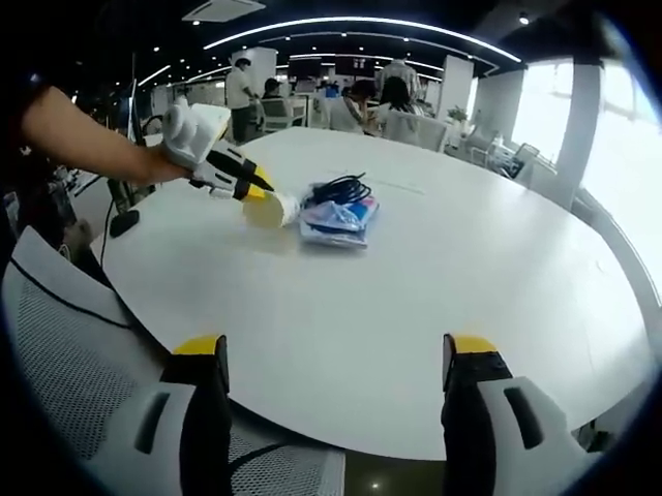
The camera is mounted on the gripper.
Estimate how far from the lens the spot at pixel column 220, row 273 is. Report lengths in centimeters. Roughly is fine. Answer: Roughly 29 cm
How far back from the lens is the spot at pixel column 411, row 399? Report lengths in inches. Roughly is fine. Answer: Roughly 7 in
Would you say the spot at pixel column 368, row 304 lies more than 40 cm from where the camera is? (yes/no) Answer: No
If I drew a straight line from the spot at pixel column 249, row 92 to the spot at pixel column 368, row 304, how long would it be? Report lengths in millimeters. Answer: Roughly 3528 mm
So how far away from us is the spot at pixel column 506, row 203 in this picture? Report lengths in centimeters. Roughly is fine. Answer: Roughly 59 cm
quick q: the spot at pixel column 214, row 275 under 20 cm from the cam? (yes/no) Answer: No
